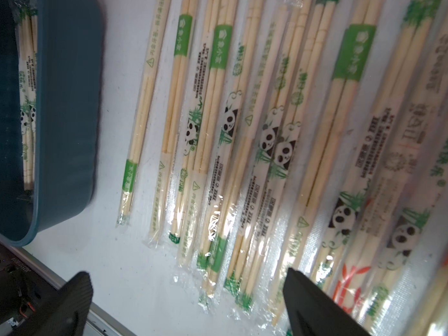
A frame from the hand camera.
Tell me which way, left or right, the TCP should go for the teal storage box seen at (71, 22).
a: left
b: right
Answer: a
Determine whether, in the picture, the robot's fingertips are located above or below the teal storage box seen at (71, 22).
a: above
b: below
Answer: b
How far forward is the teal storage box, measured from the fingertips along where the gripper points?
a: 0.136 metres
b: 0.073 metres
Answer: a
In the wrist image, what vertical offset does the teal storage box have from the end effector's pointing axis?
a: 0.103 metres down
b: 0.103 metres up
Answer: b
